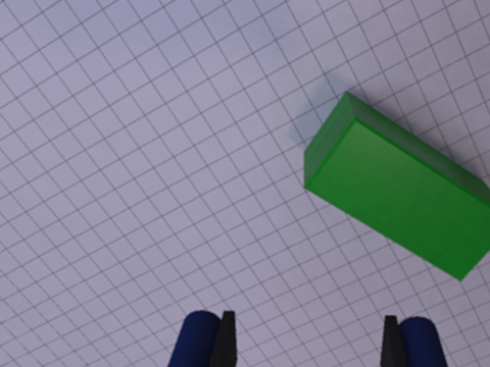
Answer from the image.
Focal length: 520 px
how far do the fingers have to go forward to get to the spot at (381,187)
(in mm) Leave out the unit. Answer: 113
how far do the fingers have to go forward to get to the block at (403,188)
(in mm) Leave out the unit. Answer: 113
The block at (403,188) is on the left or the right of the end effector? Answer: right
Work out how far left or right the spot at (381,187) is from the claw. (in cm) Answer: 2.8 to the right
